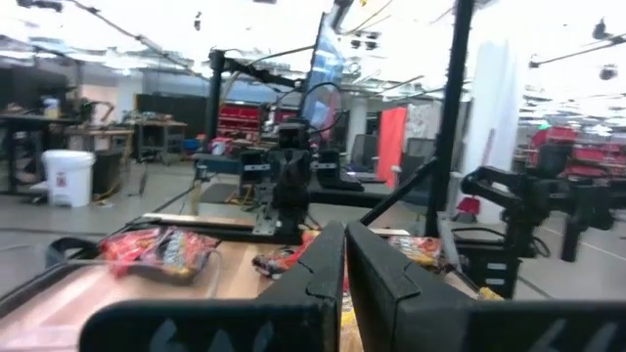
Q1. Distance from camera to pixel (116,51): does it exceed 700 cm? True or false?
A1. false

